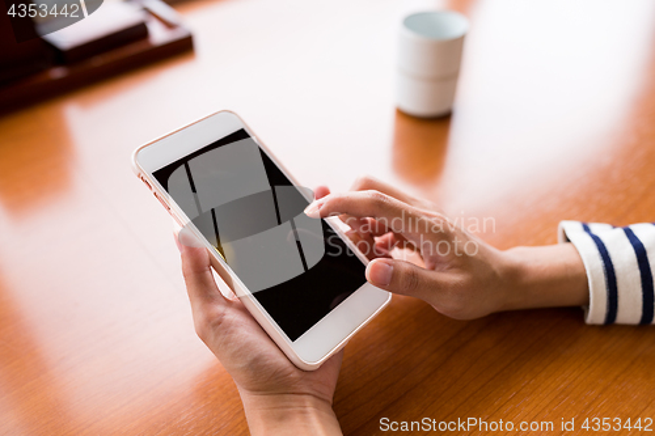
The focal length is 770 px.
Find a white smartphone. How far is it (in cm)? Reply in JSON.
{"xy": [263, 235], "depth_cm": 44.8}
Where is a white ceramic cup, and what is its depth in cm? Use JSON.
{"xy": [430, 62], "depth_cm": 57.0}
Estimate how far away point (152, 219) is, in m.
0.511
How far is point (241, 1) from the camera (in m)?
0.739
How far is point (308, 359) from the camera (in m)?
0.409
